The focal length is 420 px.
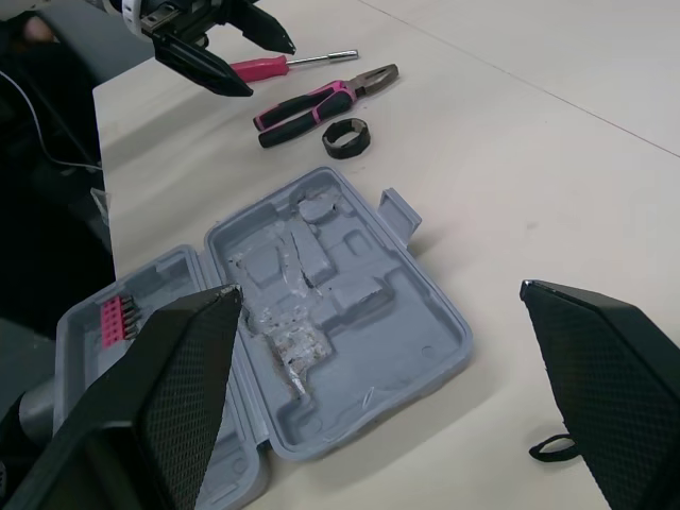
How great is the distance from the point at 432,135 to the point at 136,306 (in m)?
0.27

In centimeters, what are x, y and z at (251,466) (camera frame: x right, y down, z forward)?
(-4.6, 10.6, 20.9)

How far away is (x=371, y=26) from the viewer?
0.51 metres

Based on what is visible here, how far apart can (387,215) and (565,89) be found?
191 millimetres

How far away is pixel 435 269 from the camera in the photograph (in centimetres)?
27.1

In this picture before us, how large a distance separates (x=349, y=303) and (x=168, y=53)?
24.0 centimetres

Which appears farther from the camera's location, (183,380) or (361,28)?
(361,28)

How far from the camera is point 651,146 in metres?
0.28

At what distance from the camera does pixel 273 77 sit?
504mm

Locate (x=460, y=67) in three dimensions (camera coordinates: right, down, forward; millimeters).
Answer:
(112, -179, 403)

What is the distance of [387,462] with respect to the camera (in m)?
0.21

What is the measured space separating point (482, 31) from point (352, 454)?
1.369ft

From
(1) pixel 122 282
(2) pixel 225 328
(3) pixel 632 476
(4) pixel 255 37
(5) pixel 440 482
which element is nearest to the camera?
(3) pixel 632 476

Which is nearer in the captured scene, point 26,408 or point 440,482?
point 440,482

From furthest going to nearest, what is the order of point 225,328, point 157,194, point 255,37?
point 157,194 > point 255,37 > point 225,328

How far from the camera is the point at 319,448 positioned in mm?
208

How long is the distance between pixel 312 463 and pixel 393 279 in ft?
0.37

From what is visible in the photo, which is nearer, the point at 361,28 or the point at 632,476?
the point at 632,476

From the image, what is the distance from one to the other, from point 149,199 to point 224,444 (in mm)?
289

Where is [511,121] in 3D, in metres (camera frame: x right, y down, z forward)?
(0.134, -0.106, 0.336)

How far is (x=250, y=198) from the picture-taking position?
0.38 meters

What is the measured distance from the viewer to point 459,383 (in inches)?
8.74

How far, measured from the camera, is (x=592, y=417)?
0.08 meters
